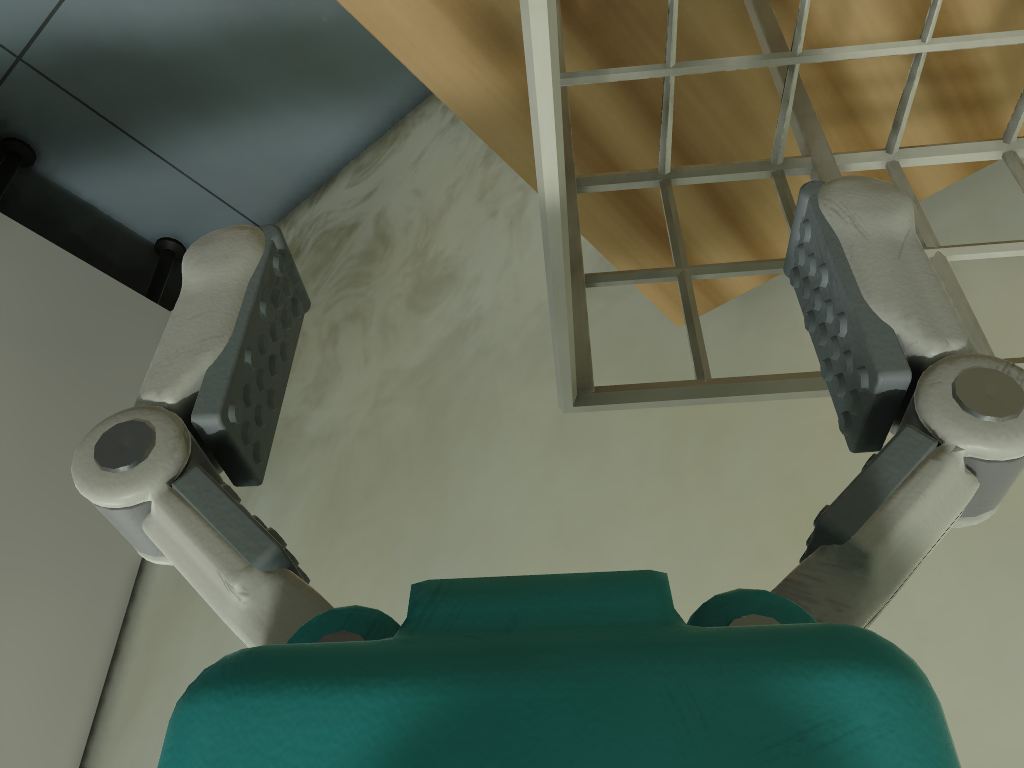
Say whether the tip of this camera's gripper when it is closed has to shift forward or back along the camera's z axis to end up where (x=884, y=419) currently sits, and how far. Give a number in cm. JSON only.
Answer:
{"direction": "back", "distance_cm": 2.4}

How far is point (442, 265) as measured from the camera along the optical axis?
78.3 centimetres

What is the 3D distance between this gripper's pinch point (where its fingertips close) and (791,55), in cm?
11.8

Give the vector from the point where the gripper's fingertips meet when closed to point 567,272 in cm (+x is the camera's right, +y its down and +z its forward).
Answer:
(0.6, 0.0, 3.2)

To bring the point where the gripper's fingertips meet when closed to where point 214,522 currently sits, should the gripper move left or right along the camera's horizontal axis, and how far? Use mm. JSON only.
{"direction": "left", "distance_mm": 34}

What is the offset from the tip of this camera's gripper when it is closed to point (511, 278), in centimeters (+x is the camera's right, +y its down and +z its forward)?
(-0.4, -6.8, 57.4)

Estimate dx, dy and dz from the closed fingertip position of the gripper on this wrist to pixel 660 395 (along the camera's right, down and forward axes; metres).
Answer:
(0.028, 0.023, 0.060)

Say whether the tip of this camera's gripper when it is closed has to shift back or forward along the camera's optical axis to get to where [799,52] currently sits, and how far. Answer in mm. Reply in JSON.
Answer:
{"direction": "forward", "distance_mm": 80}

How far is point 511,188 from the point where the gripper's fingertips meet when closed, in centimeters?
66.7

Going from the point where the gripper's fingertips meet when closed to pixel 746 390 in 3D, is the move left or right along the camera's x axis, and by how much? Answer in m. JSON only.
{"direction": "right", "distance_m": 0.046}

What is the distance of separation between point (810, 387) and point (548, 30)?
99mm

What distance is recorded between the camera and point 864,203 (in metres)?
0.103

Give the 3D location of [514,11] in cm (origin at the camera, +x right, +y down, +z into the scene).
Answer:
(0.1, -14.3, 31.9)

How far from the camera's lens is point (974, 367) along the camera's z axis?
87mm

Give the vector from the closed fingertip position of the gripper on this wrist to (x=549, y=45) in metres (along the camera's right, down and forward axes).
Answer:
(0.001, -0.027, -0.003)

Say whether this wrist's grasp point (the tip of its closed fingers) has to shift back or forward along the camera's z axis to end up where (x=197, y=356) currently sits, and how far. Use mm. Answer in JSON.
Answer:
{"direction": "back", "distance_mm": 19}

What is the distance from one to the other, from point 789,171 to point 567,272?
4.09 inches

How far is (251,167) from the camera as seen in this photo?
1093mm

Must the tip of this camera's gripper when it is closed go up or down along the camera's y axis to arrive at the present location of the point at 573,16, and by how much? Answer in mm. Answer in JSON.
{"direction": "up", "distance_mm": 122}
